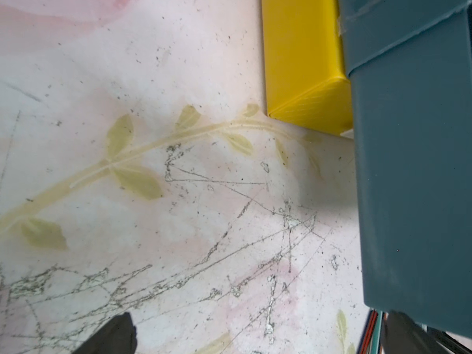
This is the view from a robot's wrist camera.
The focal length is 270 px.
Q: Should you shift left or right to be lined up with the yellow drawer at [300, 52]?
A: right
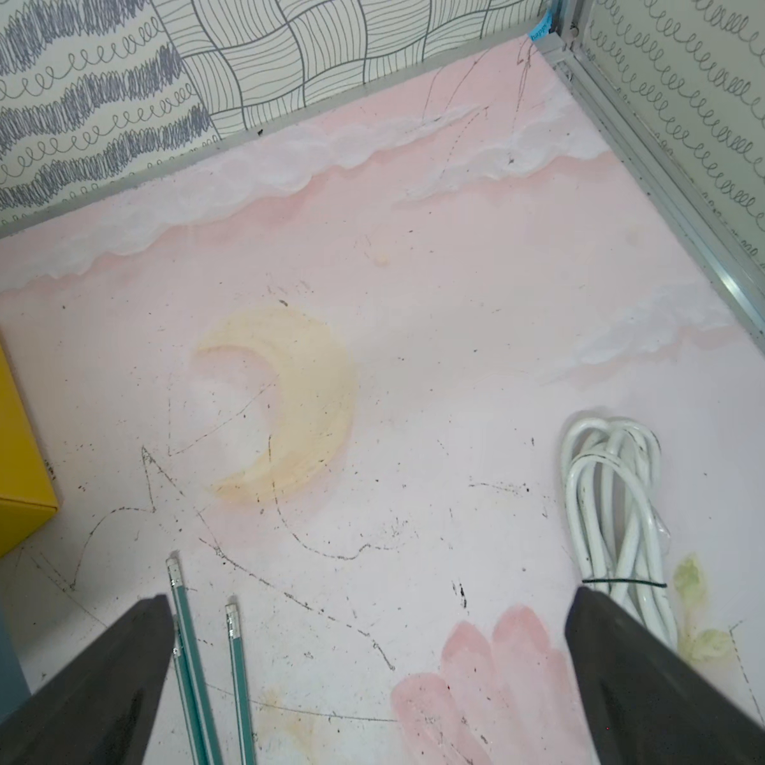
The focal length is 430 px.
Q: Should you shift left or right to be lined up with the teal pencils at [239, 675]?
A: left
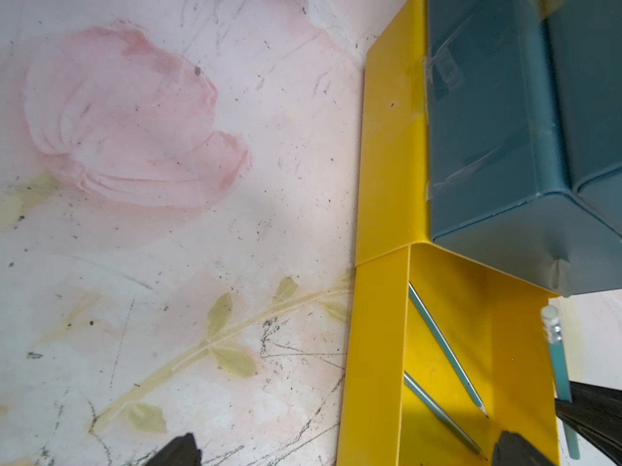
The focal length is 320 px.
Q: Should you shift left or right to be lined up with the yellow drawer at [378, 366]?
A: right
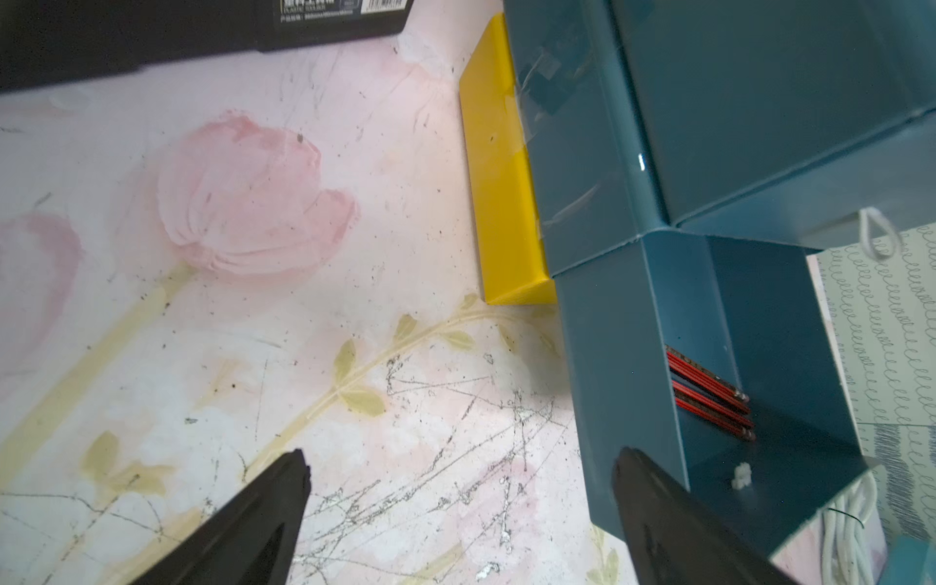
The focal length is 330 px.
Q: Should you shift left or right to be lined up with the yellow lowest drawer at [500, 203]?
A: right
